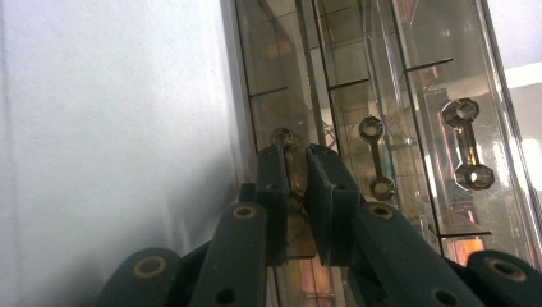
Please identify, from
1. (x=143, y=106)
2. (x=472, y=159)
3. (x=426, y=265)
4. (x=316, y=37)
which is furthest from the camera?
(x=316, y=37)

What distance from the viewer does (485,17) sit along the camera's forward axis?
0.110 meters

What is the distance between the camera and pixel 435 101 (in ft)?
0.374

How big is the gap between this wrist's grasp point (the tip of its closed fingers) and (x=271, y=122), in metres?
0.024

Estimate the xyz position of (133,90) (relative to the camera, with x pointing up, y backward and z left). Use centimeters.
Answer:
(1.5, -6.8, 3.4)

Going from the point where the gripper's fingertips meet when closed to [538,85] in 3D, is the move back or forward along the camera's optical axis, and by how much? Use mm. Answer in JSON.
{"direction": "forward", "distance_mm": 496}

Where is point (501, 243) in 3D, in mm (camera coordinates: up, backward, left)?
(-31, -94, -79)

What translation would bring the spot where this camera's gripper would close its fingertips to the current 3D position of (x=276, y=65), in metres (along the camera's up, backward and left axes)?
(0.046, -0.013, 0.006)

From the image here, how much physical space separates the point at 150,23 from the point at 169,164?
0.131 feet

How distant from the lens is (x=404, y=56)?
0.120 metres

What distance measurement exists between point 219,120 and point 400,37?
0.285 ft

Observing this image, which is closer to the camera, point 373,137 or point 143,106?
point 143,106

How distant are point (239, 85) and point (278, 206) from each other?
64mm

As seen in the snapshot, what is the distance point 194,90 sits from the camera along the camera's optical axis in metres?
0.093

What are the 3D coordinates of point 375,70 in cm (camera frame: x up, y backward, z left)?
(3.7, -12.4, -4.7)

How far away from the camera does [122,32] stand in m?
0.067

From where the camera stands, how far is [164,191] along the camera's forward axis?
0.073 metres

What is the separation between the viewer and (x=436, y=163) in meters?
0.112

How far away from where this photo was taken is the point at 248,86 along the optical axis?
0.419 feet

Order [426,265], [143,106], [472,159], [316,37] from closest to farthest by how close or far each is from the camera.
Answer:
[426,265] → [143,106] → [472,159] → [316,37]

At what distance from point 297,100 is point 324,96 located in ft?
0.039

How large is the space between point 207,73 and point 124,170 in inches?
2.11

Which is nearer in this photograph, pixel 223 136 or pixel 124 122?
pixel 124 122

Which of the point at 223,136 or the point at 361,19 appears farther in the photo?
the point at 361,19

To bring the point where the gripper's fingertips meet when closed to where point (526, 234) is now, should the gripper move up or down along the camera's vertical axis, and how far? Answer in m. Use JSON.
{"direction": "down", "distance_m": 0.023}

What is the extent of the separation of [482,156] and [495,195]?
1.6 cm

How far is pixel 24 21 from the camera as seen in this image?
0.048 m
